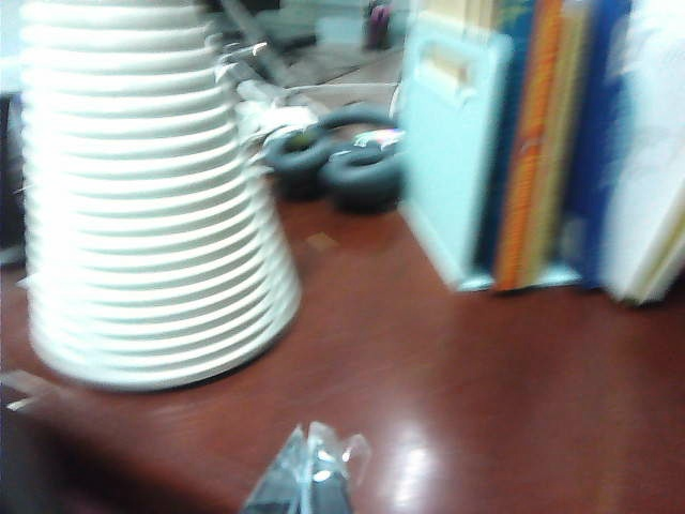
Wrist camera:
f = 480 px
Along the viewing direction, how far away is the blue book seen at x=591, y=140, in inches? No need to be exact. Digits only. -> 13
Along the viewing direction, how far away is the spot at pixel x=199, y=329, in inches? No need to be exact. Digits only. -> 11
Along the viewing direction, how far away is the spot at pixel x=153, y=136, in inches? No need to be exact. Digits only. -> 10
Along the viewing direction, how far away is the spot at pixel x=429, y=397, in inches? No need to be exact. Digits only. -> 11
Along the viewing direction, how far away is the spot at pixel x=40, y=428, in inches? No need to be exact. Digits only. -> 10
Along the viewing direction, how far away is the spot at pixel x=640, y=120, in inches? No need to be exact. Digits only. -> 13
